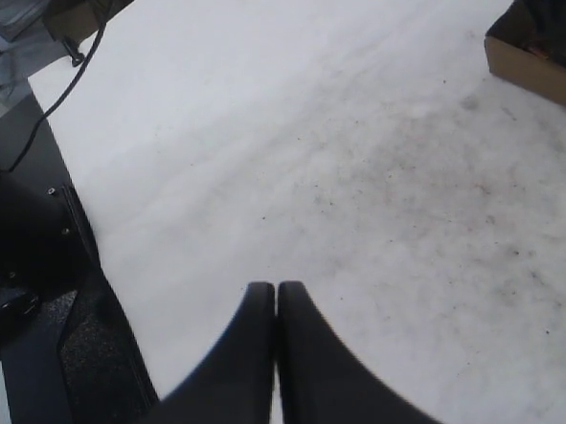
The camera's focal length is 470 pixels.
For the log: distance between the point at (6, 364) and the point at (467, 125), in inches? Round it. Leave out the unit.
19

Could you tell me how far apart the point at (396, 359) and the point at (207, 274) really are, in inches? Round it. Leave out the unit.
7

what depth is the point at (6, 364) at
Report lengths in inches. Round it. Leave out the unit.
18

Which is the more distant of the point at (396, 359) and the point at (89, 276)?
point at (89, 276)

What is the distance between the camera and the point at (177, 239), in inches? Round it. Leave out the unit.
17

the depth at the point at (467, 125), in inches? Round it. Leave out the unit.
15

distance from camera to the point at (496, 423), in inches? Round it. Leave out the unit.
11

